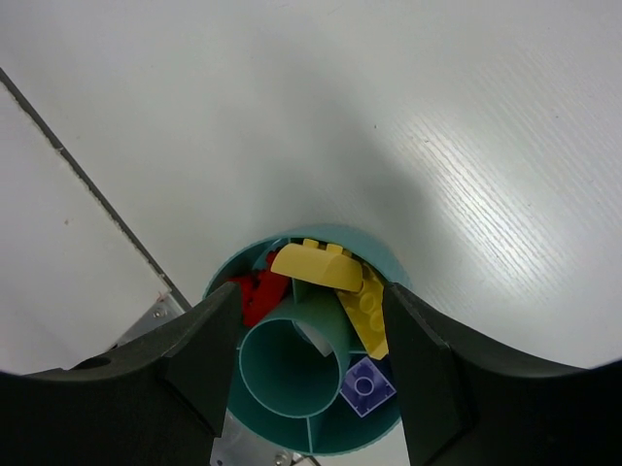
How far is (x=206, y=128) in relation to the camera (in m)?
0.34

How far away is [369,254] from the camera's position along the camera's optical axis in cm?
23.1

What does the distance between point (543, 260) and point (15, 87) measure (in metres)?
0.51

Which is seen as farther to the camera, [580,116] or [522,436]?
[580,116]

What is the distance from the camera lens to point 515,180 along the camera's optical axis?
0.28 metres

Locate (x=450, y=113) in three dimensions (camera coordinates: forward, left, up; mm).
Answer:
(286, -100, 94)

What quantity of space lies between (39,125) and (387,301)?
16.23 inches

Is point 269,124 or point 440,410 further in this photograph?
point 269,124

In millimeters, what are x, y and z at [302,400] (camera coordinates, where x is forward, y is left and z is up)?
(232, 9, -99)

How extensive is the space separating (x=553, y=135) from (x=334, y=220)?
173 mm

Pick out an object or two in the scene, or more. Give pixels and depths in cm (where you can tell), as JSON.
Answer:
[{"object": "lavender-purple brick", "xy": [366, 385], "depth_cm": 25.9}, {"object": "central ring", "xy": [255, 382]}]

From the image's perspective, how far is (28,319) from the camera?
41.4 cm

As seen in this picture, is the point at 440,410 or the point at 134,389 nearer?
the point at 134,389

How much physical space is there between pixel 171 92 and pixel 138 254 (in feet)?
0.51

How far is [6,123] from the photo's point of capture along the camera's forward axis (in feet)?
1.25

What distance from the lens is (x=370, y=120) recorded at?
11.86 inches

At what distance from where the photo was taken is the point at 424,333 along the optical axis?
95 mm

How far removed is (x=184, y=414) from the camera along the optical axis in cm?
8.6
